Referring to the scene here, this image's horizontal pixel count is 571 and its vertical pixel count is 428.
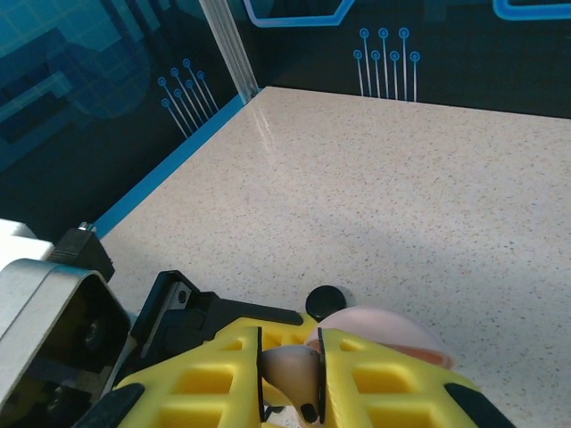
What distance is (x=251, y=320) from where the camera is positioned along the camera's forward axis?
140 millimetres

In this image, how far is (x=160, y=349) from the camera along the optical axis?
0.141m

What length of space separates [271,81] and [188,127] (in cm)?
23.0

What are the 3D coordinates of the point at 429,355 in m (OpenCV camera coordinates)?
(0.044, 0.042, 0.106)

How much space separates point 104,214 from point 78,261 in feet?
2.237

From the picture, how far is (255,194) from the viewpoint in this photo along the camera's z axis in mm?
603

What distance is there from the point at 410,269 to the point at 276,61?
58.3cm

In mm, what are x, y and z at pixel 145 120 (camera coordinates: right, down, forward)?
(-296, -203, 730)

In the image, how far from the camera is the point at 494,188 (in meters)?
0.472

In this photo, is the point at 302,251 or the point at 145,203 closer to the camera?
the point at 302,251

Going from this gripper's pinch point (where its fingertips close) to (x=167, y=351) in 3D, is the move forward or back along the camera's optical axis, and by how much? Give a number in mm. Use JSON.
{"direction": "forward", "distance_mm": 47}

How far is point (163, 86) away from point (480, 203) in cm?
64.2

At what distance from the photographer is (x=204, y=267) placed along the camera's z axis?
0.528m

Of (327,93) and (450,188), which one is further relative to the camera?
(327,93)

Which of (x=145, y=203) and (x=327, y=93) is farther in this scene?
(x=327, y=93)

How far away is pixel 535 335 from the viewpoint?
1.126 ft

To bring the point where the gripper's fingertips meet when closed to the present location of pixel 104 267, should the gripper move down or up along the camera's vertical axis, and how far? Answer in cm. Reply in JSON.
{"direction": "up", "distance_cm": 1.8}

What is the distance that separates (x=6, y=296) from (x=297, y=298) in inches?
14.99

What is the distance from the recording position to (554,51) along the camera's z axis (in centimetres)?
47.2

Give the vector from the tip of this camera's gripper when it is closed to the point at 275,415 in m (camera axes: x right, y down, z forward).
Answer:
(-0.013, 0.172, 0.269)

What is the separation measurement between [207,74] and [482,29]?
1.848 feet

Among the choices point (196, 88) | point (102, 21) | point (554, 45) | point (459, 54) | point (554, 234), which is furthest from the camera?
point (196, 88)

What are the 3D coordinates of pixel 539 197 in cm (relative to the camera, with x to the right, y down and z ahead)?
(32.4, -2.6, 44.3)

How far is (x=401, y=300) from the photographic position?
0.408 meters

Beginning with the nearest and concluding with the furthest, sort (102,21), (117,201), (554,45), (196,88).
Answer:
1. (554,45)
2. (102,21)
3. (117,201)
4. (196,88)

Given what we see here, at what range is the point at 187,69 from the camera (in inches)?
30.23

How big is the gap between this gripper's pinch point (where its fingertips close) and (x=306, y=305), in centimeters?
33.5
